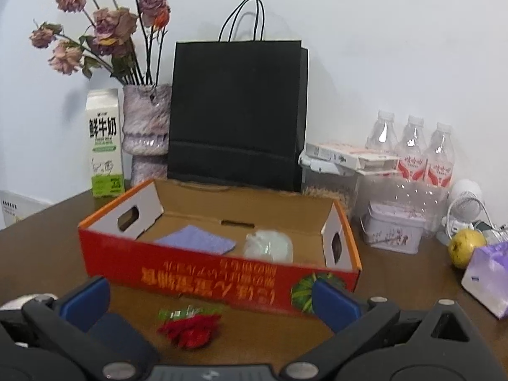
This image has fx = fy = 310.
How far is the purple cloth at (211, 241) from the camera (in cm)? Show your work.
Real span ≈ 10.6 cm
Edge pixels: (169, 234), (235, 245)
Apparent span = √((235 − 169)² + (245 − 234)²) = 67 px
Distance from the camera = focal length × real span ÷ apparent span = 310 × 10.6 ÷ 67 = 49.0 cm
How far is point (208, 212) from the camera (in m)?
0.553
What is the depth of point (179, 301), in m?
0.346
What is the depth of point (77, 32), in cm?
74.3
